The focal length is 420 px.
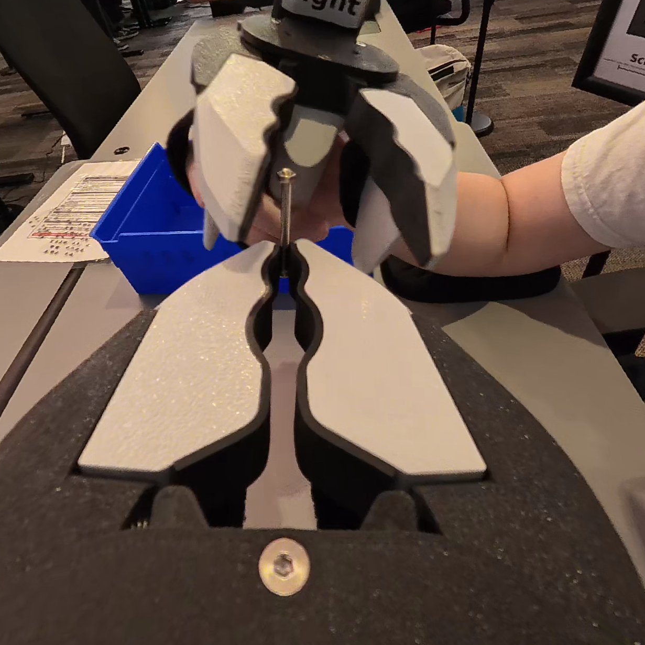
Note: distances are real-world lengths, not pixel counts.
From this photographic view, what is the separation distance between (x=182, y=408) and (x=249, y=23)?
168 mm

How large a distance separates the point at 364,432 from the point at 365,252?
106 millimetres

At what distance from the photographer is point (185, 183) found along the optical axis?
7.32 inches

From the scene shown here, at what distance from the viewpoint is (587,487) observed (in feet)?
0.228

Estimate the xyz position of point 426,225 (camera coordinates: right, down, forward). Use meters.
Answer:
(0.027, -0.027, 0.113)

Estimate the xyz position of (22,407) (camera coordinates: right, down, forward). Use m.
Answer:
(-0.298, 0.082, 0.407)

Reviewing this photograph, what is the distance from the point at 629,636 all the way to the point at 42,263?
26.16 inches

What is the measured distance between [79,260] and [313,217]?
47.1cm

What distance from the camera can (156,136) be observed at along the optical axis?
86.1cm

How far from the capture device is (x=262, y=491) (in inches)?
13.70

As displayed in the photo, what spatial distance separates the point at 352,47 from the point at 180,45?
1.544m

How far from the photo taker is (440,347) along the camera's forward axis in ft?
0.299

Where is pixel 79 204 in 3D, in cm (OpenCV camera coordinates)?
(-40.1, -19.6, 64.4)

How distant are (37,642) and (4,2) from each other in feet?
4.511

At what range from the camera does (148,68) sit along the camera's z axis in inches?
129.01

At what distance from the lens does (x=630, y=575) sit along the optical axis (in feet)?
0.200

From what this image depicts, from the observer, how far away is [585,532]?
6.4 cm

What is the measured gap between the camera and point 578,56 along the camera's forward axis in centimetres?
254.7
